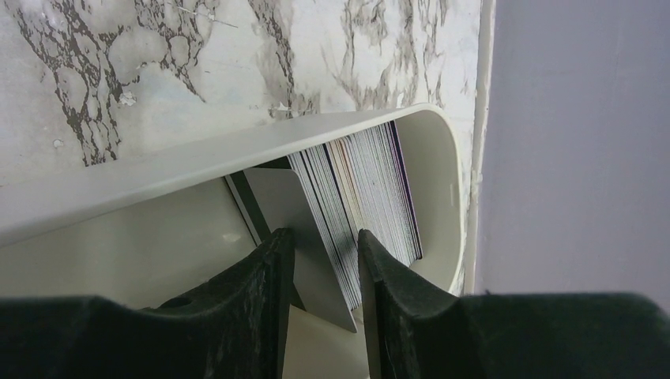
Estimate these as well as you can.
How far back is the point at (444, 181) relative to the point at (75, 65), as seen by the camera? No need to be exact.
5 cm
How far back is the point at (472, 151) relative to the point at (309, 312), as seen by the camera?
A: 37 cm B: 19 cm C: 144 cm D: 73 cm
B
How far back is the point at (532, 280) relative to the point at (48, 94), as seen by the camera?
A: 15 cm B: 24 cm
B
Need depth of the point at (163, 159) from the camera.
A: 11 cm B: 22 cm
A
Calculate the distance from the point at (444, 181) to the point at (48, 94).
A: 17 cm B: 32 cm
A
